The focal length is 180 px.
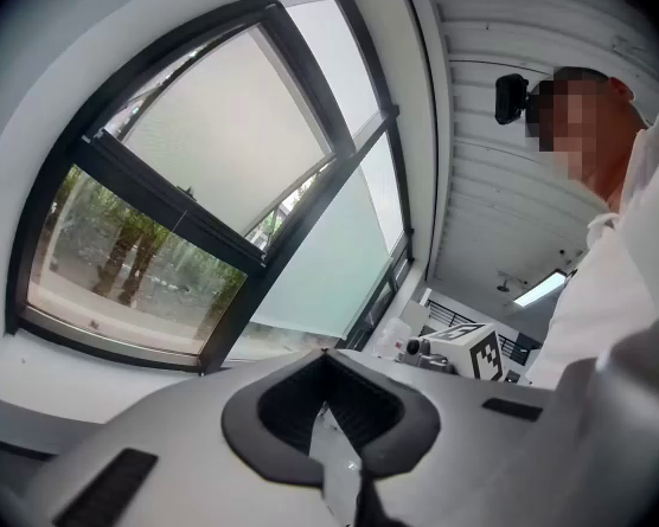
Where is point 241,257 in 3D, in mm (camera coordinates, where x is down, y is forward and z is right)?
(-26, 717, -378)

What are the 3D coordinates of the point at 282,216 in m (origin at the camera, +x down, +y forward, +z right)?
(-0.269, 0.973, -0.263)

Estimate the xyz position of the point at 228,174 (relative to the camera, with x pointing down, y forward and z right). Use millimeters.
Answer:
(-443, 759, -498)

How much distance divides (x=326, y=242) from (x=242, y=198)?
0.625 meters

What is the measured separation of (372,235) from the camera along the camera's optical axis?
5.669 ft

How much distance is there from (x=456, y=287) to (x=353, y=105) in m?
4.089

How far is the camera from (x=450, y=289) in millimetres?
3681

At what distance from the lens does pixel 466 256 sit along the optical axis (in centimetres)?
255.9

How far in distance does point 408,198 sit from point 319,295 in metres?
1.552

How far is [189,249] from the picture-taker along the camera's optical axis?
2.242 feet

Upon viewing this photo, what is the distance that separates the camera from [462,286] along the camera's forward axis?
3.357m

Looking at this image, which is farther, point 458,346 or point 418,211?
point 418,211

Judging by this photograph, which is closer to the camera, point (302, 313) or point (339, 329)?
point (302, 313)

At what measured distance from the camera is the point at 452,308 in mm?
3764

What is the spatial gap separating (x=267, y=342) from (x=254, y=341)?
14.7 centimetres

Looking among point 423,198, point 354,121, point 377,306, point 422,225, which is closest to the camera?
point 354,121

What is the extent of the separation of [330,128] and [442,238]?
8.454 ft

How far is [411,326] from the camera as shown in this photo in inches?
104.27

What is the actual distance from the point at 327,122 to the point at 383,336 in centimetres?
184.7

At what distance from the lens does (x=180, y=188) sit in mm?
649

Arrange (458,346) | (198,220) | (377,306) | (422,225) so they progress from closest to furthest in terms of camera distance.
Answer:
(458,346) < (198,220) < (422,225) < (377,306)

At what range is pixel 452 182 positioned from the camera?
1692mm
